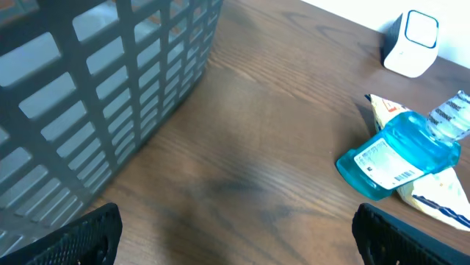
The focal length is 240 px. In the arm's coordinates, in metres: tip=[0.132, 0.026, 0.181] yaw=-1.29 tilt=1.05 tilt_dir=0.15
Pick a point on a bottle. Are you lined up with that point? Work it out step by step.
Bottle: at (413, 149)
Spot straight below the gripper: (194, 261)
Gap right in the image ≈ 0.216 m
Gap up in the image ≈ 0.102 m
Image right, in the arm's axes = (cos(yaw), sin(yaw)) = (cos(-1.29), sin(-1.29)) = (0.277, -0.961)
Image up, in the arm's axes = (-sin(yaw), cos(yaw)) = (0.961, 0.277)
Move = gap right * image right + gap up * image up = 0.216 * (0.277, -0.961) + 0.102 * (0.961, 0.277) = (0.158, -0.179) m
Goal = tip + move = (0.132, 0.026) + (0.158, -0.179) = (0.290, -0.153) m
Length of the move = sqrt(0.158^2 + (-0.179)^2) = 0.239 m
Lined up (within 0.02 m)? 0.239 >= 0.02, so no
